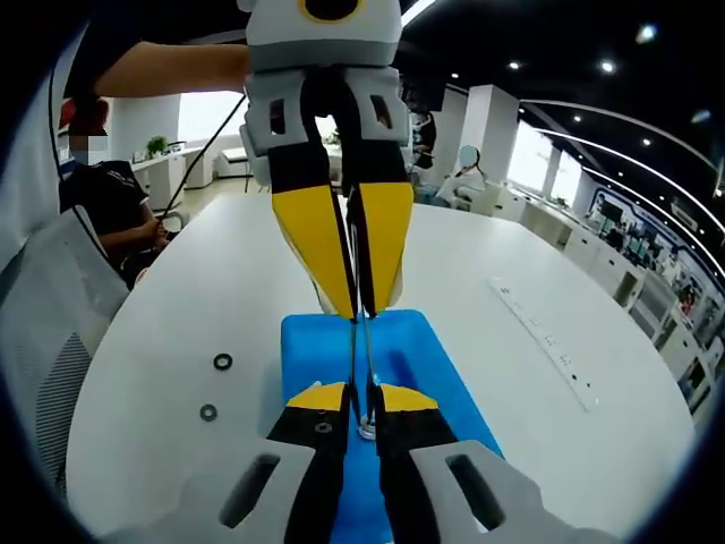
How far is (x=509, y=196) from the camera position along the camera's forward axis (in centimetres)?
267.0

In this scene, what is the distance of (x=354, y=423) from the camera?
16.0 centimetres

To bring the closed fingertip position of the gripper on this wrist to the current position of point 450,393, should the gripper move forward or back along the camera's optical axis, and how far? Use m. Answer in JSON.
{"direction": "forward", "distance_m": 0.029}

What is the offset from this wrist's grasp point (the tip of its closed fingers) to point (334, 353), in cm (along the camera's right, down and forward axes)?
(-3.2, 0.7, 8.3)

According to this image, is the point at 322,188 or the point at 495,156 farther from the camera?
the point at 495,156

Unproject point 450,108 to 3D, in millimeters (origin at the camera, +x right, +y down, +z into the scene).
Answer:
(1554, -3099, 3385)

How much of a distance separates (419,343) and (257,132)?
194 millimetres

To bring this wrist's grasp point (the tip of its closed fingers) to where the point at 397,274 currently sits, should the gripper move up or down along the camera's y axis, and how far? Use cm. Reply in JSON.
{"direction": "up", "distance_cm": 6.3}

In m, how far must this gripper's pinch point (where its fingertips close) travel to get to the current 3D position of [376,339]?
0.090

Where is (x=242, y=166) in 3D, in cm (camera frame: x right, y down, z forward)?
(-216.5, -196.4, 350.1)

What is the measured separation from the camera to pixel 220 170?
3418 mm

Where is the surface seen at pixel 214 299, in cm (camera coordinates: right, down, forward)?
(-18.3, 2.7, 24.9)

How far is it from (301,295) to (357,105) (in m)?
0.233

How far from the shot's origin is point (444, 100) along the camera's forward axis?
3.310 m

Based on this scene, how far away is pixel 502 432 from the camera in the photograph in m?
0.158

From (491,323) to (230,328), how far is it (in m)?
0.323

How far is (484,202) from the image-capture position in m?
3.165

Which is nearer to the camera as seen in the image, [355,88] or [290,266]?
[355,88]

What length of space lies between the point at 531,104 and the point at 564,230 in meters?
2.546

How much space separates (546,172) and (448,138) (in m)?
2.603

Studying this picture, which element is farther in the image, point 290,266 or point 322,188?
point 290,266

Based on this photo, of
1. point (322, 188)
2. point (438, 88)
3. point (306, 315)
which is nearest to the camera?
point (322, 188)

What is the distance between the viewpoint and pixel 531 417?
0.554 feet

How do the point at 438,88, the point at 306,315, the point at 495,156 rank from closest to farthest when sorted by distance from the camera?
the point at 306,315 → the point at 438,88 → the point at 495,156

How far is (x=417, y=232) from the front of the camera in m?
0.528

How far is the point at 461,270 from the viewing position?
1.349ft

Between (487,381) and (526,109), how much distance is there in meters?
5.213
